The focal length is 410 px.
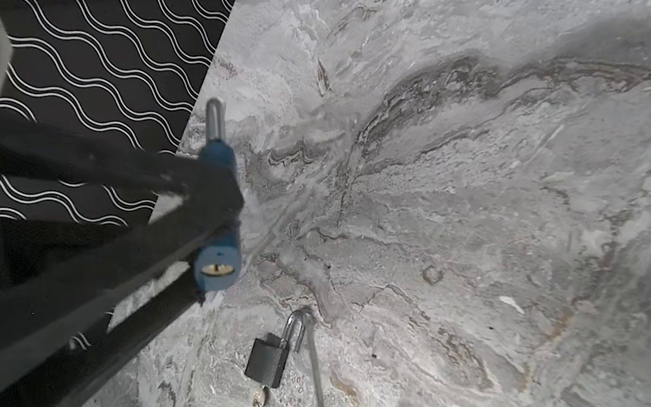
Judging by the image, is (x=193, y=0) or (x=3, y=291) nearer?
(x=3, y=291)

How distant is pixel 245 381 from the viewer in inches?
12.79

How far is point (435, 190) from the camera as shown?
272 mm

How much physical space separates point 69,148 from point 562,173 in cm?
22.3

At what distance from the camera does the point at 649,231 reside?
0.182 m

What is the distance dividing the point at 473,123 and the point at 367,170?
8.7cm

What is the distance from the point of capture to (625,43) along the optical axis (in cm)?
22.5

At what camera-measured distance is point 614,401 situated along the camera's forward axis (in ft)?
0.536

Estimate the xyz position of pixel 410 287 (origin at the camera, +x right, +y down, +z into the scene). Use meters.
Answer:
(0.054, 0.051, 0.254)

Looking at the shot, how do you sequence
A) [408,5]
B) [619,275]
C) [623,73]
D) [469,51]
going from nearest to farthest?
1. [619,275]
2. [623,73]
3. [469,51]
4. [408,5]

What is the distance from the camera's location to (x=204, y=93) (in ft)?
2.024

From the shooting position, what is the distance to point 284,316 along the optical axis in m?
0.323

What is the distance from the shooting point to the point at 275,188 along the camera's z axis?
1.315 ft

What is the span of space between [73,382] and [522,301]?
19.9cm

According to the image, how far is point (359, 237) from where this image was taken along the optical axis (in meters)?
0.302

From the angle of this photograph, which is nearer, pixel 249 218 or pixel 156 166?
pixel 156 166

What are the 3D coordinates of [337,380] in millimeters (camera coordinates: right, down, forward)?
(8, 113, 264)

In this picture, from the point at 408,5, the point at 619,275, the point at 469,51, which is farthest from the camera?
the point at 408,5

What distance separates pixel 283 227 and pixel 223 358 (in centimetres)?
12.2

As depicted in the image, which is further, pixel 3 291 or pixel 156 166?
pixel 156 166

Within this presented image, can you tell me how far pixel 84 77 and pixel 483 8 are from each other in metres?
0.536

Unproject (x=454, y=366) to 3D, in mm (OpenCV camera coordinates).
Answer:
(71, 85, 215)

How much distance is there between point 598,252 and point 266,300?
245mm
